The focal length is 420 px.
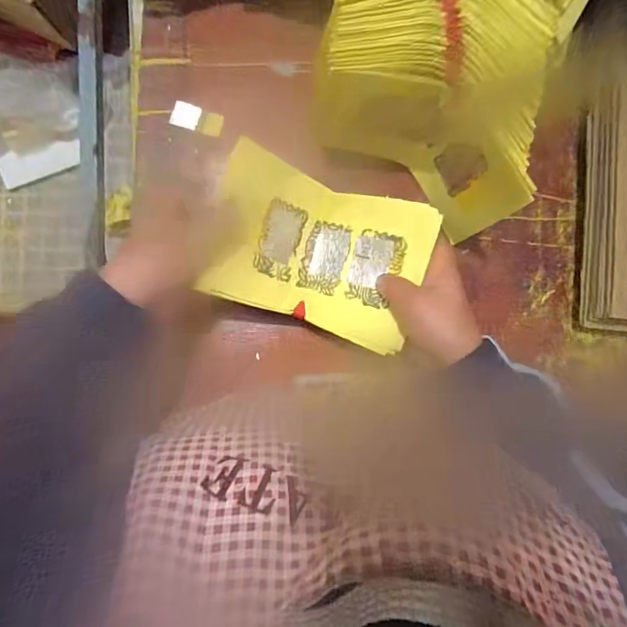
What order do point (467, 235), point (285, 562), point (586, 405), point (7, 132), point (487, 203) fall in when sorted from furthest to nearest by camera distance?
point (7, 132), point (586, 405), point (467, 235), point (487, 203), point (285, 562)

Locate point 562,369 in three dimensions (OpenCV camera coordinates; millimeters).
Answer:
(264, 57, 439)

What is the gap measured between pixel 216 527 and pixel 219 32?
18.15 inches

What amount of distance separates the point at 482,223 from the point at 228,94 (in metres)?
0.291

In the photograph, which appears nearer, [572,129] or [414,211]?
[414,211]

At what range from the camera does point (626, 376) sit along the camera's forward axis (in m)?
0.447

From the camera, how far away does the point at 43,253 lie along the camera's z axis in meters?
0.646

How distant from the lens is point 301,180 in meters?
0.372

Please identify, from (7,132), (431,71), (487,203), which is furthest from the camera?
(7,132)

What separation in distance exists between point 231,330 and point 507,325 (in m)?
0.287

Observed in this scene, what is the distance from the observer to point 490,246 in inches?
16.96

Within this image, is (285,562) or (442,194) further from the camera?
(442,194)

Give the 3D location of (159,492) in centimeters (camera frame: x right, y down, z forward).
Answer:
(-6.5, 7.5, 18.7)

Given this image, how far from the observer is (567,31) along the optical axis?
36.9cm

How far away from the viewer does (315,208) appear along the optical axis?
389 millimetres

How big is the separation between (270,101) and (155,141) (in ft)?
0.411

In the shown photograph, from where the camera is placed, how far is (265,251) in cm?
36.7

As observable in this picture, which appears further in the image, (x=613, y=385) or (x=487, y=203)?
(x=613, y=385)

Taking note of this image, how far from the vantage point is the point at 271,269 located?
0.373m

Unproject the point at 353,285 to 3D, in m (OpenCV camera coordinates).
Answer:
(0.037, -0.028, 0.385)

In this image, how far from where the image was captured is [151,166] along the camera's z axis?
409 millimetres

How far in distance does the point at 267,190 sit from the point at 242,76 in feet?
0.549

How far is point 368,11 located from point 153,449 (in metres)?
0.329
